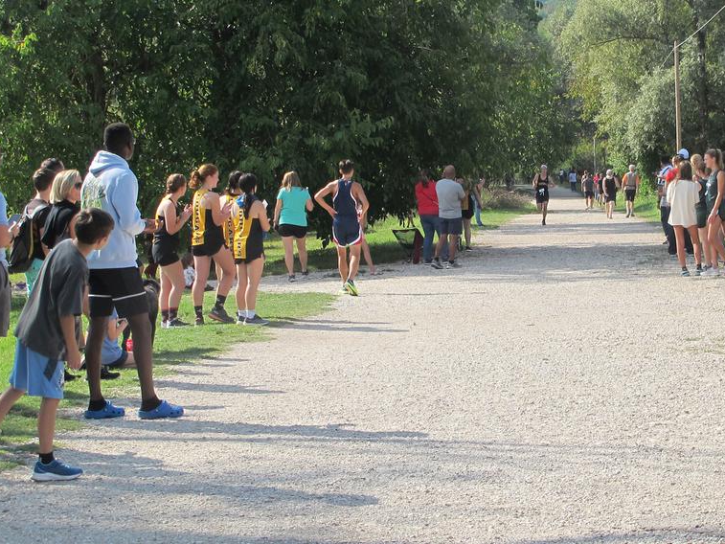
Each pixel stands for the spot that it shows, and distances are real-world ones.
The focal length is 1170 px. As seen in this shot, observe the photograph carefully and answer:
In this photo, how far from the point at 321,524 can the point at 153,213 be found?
19.1m

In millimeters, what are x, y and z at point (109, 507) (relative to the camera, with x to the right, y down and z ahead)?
(-1245, 1158, 5786)

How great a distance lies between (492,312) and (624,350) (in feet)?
11.8

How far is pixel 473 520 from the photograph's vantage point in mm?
5483

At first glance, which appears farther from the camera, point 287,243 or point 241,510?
point 287,243

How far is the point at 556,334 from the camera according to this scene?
39.5 feet

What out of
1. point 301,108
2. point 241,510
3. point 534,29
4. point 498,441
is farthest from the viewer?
point 534,29

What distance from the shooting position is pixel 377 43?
24108 mm

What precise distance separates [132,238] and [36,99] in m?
15.5

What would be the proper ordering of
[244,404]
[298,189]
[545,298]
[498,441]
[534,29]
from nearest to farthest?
[498,441], [244,404], [545,298], [298,189], [534,29]

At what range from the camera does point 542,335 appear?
1199 centimetres

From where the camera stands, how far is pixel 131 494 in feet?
19.7

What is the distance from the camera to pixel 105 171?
8.13 metres

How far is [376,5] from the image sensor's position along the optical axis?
78.7ft

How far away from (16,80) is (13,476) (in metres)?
16.4

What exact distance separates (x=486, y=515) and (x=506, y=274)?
46.9ft

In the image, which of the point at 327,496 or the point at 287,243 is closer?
the point at 327,496

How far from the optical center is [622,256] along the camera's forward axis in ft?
74.6

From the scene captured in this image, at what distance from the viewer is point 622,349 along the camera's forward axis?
10832mm

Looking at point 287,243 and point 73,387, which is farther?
point 287,243

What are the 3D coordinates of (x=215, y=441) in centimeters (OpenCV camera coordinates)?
(-92, 105, 731)

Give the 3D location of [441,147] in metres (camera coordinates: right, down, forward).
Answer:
(1.66, -2.59, 24.41)

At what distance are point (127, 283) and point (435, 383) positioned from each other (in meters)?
2.63
